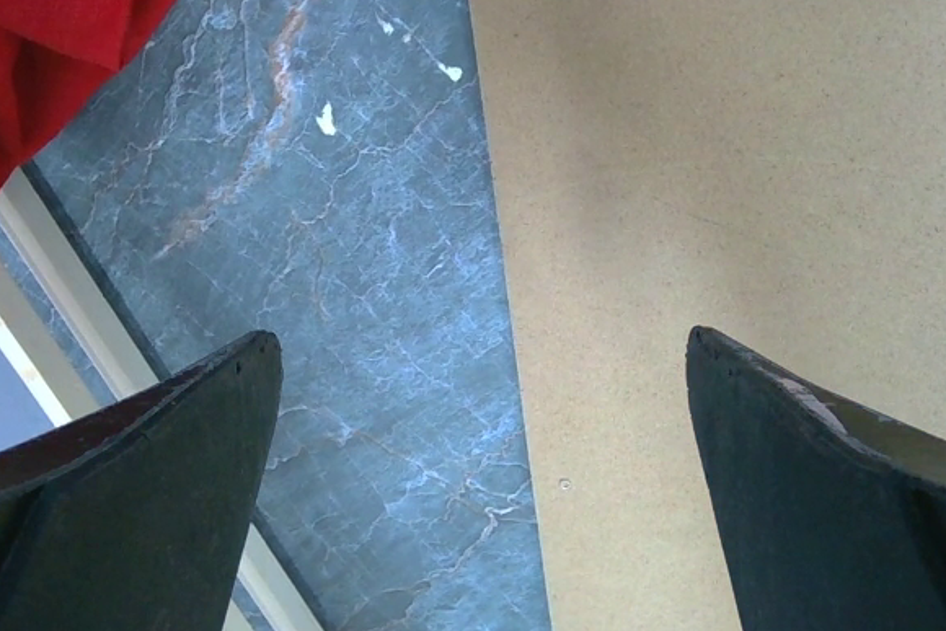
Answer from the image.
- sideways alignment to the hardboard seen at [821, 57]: 90 mm right
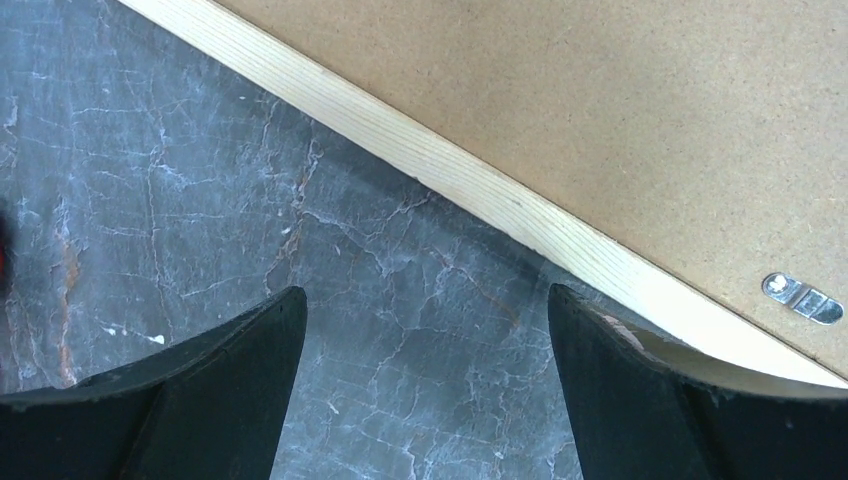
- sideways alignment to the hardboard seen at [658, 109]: 68 mm right
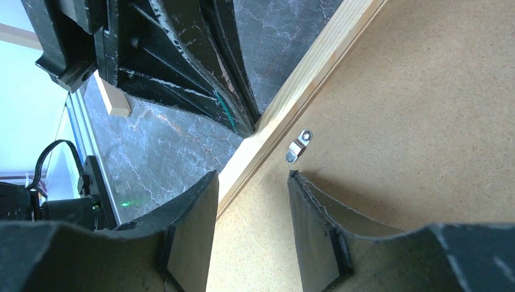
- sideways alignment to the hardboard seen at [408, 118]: 70 mm right
